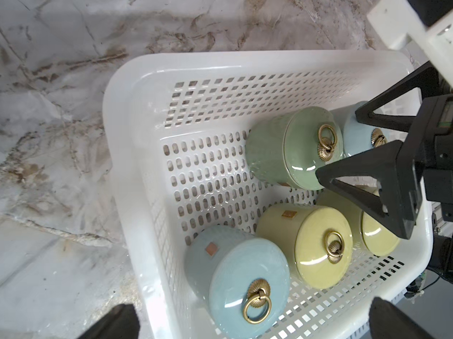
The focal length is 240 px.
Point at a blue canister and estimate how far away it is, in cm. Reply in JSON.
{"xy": [237, 268], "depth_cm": 19.5}
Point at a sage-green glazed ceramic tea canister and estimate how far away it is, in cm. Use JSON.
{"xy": [295, 142], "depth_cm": 22.7}
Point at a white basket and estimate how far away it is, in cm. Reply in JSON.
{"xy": [184, 104], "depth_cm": 19.6}
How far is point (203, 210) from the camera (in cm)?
27.3
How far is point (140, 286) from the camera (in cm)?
15.2
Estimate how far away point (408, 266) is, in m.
0.32
